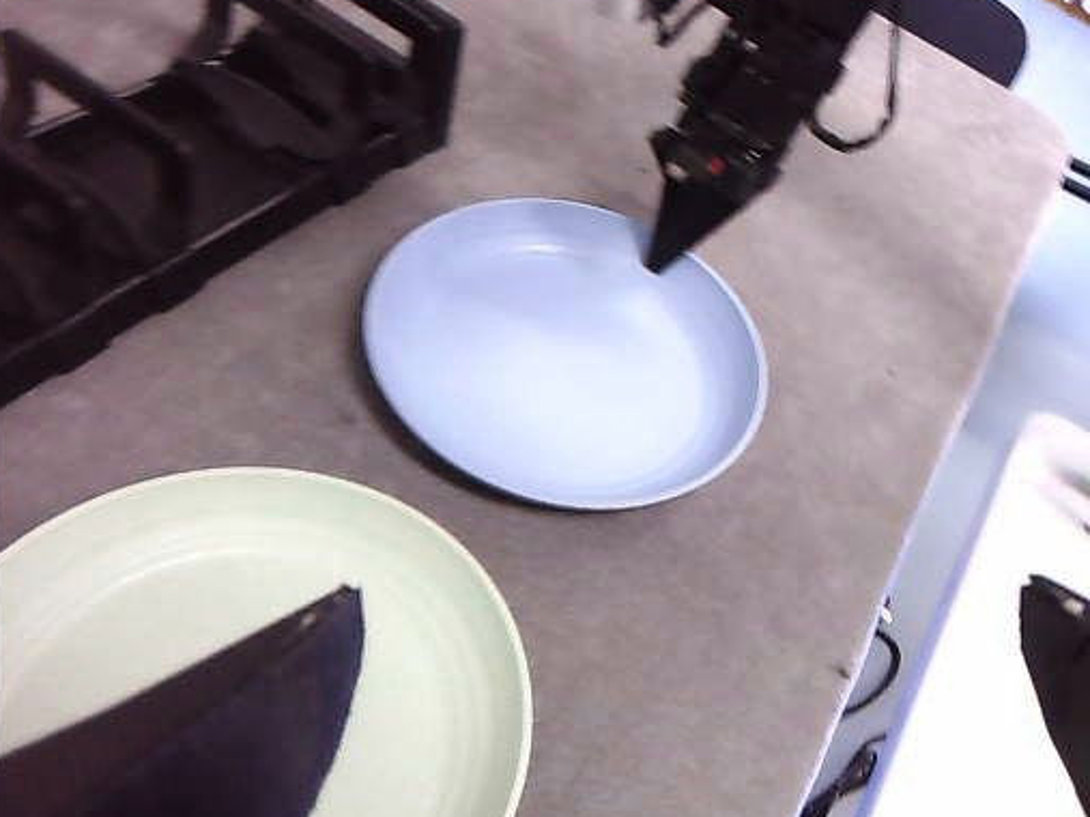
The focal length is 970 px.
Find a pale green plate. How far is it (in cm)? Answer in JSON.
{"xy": [153, 575], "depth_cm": 36.6}
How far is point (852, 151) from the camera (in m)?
0.724
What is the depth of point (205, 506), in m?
0.377
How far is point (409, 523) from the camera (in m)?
0.394
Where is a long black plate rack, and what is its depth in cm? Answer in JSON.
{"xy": [125, 198], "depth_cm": 46.5}
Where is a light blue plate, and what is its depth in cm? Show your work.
Pixel: (583, 381)
Edges: (383, 263), (745, 444)
Apparent size = √((745 − 383)² + (444 − 263)²) = 405 px
True size ≈ 20.2 cm
Distance from the camera = focal length × true size / apparent size = 970 × 20.2 / 405 = 48.4 cm
